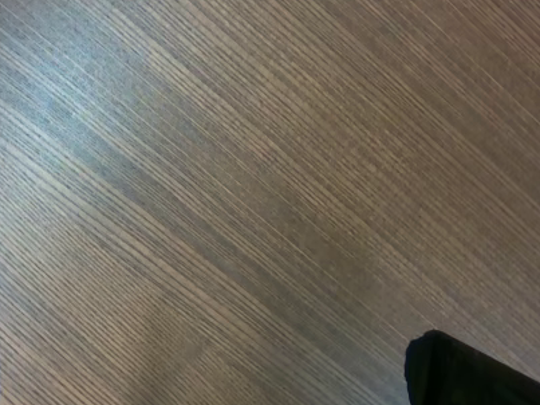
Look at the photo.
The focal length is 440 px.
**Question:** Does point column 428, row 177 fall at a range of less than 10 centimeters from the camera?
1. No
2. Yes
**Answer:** 1

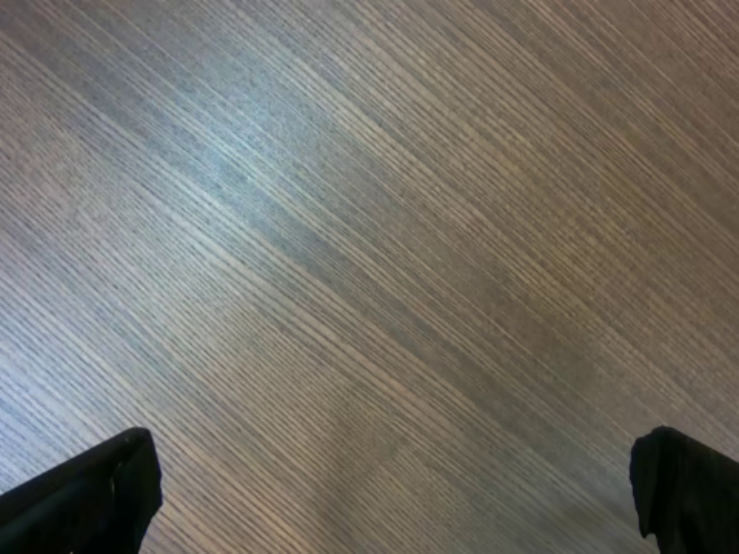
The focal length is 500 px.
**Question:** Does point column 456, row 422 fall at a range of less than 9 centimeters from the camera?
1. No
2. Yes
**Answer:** 1

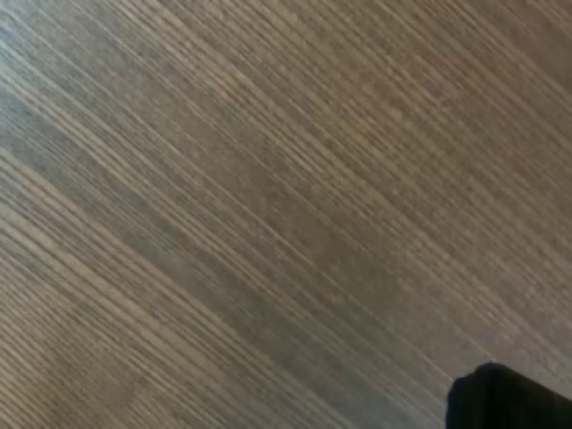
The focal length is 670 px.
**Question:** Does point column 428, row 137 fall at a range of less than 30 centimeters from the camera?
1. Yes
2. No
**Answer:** 1

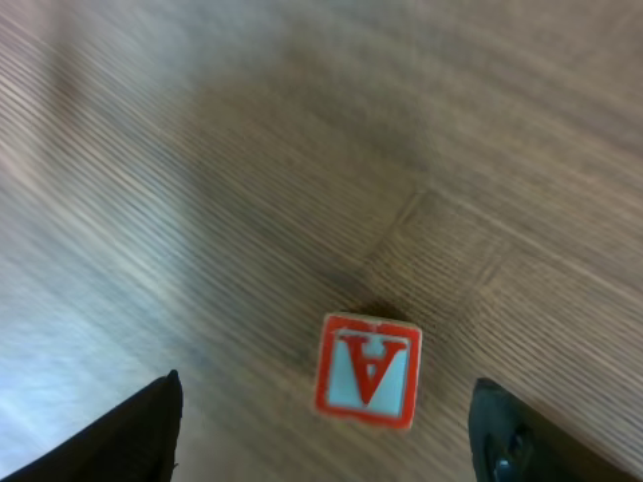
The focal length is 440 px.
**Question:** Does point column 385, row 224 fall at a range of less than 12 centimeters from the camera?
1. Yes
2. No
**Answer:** 2

